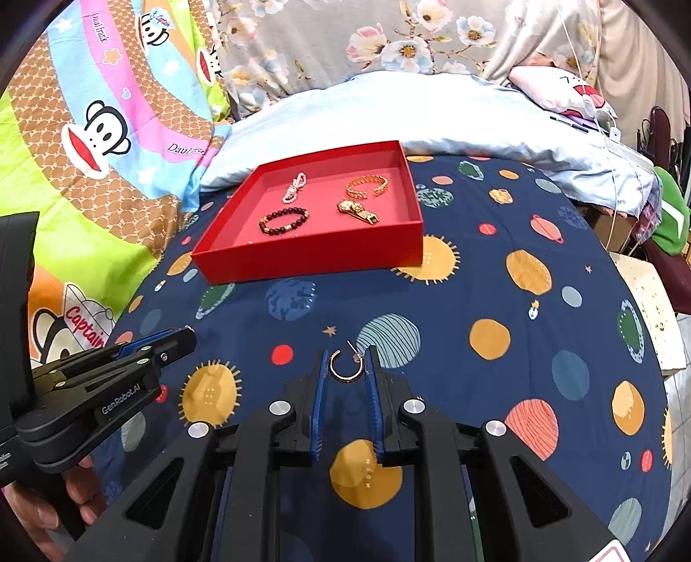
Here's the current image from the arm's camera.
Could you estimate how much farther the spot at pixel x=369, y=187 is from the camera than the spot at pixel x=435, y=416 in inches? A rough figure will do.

Around 11 inches.

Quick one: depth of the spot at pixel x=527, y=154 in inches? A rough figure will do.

Around 14 inches.

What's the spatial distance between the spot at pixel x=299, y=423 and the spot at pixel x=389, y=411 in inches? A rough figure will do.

Around 1 inch.

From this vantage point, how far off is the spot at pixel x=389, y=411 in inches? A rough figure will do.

Around 3 inches.

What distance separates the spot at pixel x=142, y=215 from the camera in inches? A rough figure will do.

Around 16 inches.

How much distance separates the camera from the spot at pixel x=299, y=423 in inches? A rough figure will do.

Around 3 inches.

